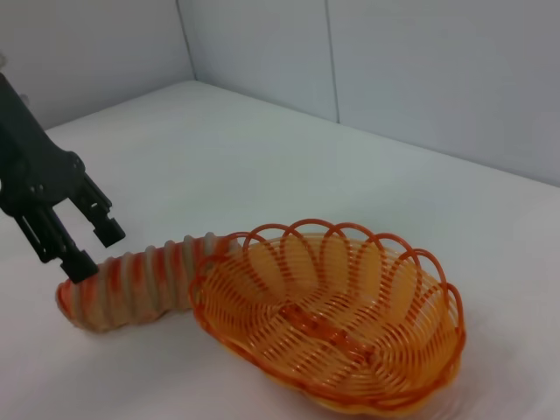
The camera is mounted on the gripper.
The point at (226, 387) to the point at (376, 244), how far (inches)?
5.5
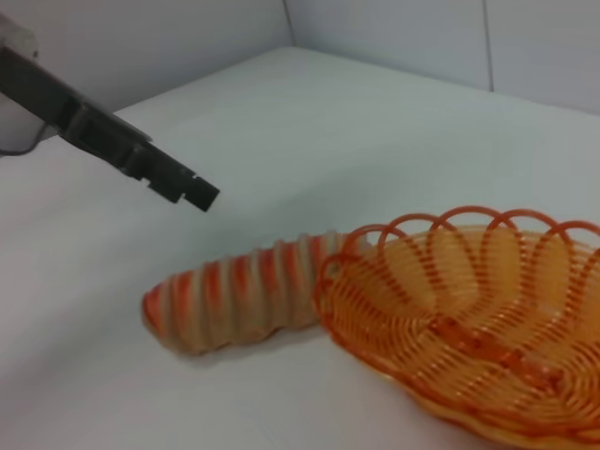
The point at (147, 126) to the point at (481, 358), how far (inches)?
23.3
